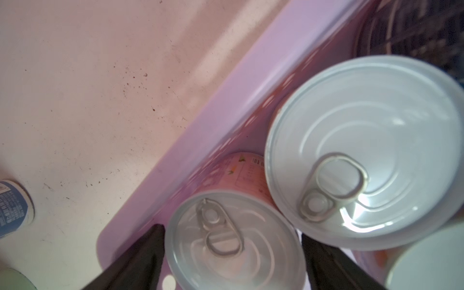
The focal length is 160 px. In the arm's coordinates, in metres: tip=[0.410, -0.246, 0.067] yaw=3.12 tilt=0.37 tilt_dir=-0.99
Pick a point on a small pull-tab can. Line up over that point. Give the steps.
Small pull-tab can: at (250, 263)
Spot straight below the gripper: (232, 234)
Error right in the picture ≈ 0.012 m
Error up in the picture ≈ -0.008 m
Picture right, in the arm's axes = (cos(yaw), sin(yaw)) = (cos(3.12), sin(3.12)) = (-1.000, 0.022)
Picture up, in the arm's axes = (-sin(yaw), cos(yaw)) = (-0.022, -1.000)
Move = error right * picture right + error up * picture up = 0.012 * (-1.000, 0.022) + (-0.008) * (-0.022, -1.000) = (-0.012, 0.008) m
New position = tip + move = (0.410, -0.246) + (-0.012, 0.008) = (0.398, -0.238) m
Distance to move = sqrt((-0.012)^2 + 0.008^2) = 0.014 m
Lined up already (within 0.02 m)? 0.014 < 0.02, so yes
